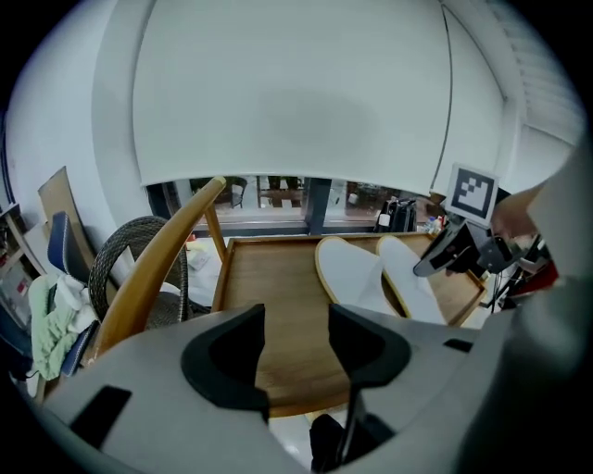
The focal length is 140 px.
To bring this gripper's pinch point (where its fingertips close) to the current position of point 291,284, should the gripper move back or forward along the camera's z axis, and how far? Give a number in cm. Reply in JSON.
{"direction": "forward", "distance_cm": 12.3}

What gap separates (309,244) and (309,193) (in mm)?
529

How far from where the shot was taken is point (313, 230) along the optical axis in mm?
817

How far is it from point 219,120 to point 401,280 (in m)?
0.749

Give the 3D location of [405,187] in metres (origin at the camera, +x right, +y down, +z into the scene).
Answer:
(0.672, -0.310, 0.709)

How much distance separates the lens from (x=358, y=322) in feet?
0.204

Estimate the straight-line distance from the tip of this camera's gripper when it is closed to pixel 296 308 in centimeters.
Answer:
10.6

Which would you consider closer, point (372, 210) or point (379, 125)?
point (379, 125)

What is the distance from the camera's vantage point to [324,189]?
0.686m

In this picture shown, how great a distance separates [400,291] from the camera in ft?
0.714

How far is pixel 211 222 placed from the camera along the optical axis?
22.0cm

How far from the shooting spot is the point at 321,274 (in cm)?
25.1

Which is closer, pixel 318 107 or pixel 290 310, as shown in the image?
pixel 290 310

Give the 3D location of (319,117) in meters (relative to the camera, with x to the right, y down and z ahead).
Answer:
(0.092, -0.486, 0.458)

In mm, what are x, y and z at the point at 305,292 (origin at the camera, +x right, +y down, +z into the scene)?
(15, 91, 225)

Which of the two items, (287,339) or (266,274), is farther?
(266,274)

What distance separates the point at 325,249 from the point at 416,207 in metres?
0.884

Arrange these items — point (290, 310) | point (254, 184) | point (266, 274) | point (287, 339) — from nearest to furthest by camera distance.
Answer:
point (287, 339) < point (290, 310) < point (266, 274) < point (254, 184)

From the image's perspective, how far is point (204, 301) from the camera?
48.2 cm

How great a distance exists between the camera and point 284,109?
1.392 feet

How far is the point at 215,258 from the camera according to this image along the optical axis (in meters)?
0.639

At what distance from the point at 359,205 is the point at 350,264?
3.244ft

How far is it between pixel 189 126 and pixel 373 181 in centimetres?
88.3

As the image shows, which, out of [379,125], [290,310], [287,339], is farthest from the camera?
[379,125]

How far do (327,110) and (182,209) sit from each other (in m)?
0.628

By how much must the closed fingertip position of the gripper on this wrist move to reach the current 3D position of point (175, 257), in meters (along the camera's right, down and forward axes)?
(-0.126, -0.034, 0.002)

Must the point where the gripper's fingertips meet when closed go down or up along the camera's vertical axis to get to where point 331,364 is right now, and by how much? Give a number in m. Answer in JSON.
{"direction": "down", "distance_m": 0.107}
